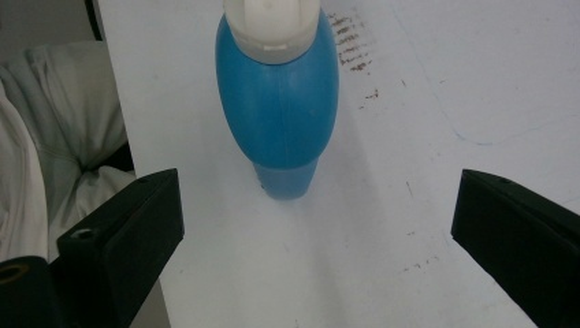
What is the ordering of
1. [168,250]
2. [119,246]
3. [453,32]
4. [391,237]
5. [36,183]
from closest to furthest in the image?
[119,246] → [168,250] → [391,237] → [453,32] → [36,183]

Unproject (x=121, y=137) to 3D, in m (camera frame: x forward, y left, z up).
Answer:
(0.489, 0.278, 0.043)

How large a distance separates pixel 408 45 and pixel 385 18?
1.55 inches

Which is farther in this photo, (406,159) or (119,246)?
(406,159)

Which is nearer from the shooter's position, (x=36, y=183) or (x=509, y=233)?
(x=509, y=233)

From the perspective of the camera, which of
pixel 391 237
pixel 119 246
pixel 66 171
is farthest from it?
pixel 66 171

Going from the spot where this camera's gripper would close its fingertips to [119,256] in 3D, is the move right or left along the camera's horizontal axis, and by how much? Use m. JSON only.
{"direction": "left", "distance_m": 0.045}

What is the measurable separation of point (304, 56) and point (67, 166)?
17.66 inches

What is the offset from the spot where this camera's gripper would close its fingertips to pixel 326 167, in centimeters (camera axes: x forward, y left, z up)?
(16.6, -2.5, 0.3)

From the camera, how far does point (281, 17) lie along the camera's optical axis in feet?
0.304

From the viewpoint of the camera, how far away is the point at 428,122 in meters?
0.288

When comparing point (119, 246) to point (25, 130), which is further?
point (25, 130)

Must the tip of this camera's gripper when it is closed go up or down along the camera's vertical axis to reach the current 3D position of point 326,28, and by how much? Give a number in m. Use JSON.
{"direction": "up", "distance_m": 0.063}

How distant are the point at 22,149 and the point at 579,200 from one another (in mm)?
602

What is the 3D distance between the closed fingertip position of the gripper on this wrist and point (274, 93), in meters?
0.036

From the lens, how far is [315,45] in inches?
4.45

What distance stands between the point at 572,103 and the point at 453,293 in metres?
0.224

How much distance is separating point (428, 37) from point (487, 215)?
286 millimetres

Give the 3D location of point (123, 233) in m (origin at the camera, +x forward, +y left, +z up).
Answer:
(0.064, 0.036, -0.015)

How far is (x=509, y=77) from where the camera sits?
0.979ft

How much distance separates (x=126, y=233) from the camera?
0.065 metres

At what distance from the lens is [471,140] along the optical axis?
0.932ft

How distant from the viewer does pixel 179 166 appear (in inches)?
11.04

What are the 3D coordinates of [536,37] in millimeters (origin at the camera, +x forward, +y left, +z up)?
(308, -258, 132)

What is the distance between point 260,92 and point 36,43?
135.1cm

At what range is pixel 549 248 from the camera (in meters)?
0.063

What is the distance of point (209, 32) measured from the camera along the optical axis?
310 mm
